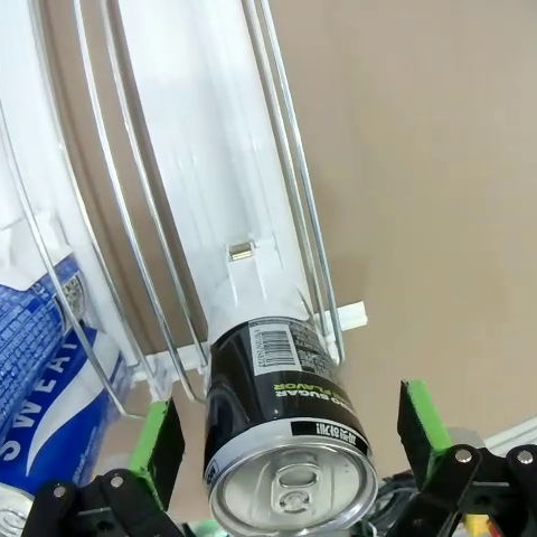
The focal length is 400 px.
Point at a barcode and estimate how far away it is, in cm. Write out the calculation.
Position in the image: (274, 349)
Endpoints: (253, 350), (295, 346)
Size in pixels = sqrt((295 - 253)^2 + (350 - 346)^2) = 42 px
True size: about 1.5 cm
Distance from the camera = focal length * true size / size in pixels = 400 * 1.5 / 42 = 14.3 cm
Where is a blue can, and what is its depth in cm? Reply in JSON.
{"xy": [53, 441], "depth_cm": 14.2}
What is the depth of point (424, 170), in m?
0.231
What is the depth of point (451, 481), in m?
0.083
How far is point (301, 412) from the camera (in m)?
0.110
